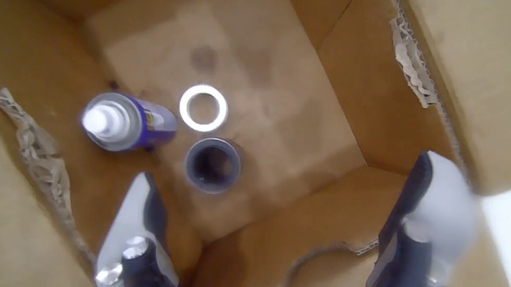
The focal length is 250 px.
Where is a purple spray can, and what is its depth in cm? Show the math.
Pixel: (128, 121)
Endpoints: (120, 152), (136, 98)
Span in the image = sqrt((136 - 120)**2 + (152 - 98)**2) = 56 px
Actual span ~ 4.4 cm
Distance from the camera = focal length * actual span / span in the image = 250 * 4.4 / 56 = 19.6 cm
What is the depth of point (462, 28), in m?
0.13
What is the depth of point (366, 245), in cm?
15.3
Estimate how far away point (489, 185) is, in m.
0.14
